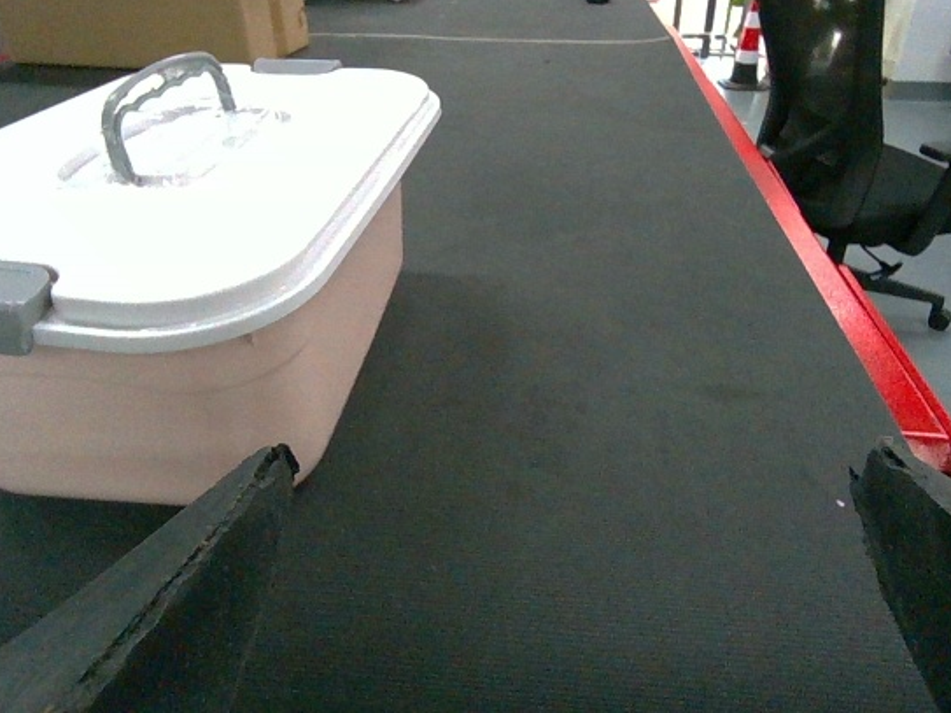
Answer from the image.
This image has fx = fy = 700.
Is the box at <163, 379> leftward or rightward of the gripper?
left
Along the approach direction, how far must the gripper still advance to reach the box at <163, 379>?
~165 millimetres
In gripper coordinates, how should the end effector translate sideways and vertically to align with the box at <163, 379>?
left 157 millimetres; down 106 millimetres
